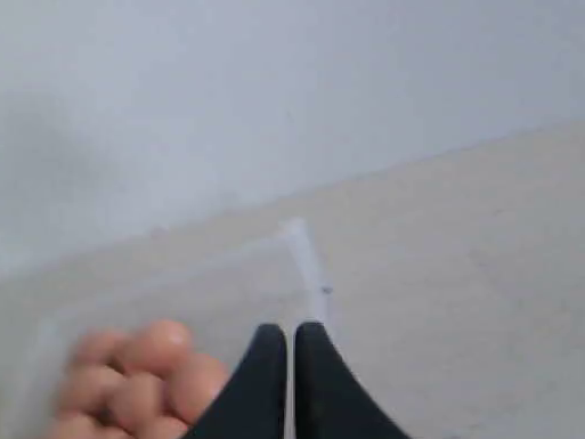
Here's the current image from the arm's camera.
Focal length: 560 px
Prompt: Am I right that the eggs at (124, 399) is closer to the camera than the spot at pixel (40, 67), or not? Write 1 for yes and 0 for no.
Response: 1

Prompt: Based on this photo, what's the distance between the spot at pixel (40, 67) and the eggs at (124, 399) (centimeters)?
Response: around 41.5 cm

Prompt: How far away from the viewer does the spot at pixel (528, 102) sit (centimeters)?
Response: around 65.0 cm

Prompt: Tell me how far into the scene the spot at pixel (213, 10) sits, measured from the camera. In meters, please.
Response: around 0.612 m

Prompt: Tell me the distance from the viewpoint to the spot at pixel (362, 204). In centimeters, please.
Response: around 63.1 cm

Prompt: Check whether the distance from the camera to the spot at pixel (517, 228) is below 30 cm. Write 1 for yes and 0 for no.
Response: 0

